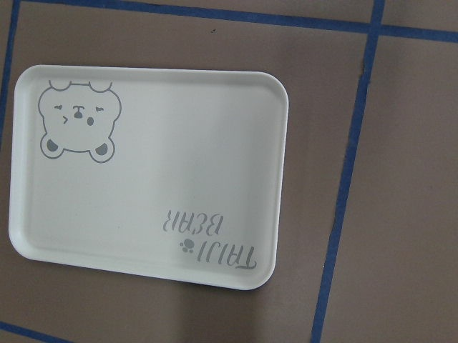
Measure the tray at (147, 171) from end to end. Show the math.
True span ≈ 30.7 cm
Edges: (11, 169), (280, 182)
Apparent span = √((280 - 11)² + (182 - 169)²) = 269 px
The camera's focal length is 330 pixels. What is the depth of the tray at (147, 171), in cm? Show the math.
Distance = focal length · true span / apparent span = 330 · 30.7 / 269 = 37.7 cm
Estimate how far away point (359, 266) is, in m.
0.33
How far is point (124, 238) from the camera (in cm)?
37.1
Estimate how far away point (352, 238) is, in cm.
33.2
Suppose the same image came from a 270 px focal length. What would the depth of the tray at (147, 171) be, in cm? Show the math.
Distance = focal length · true span / apparent span = 270 · 30.7 / 269 = 30.8 cm
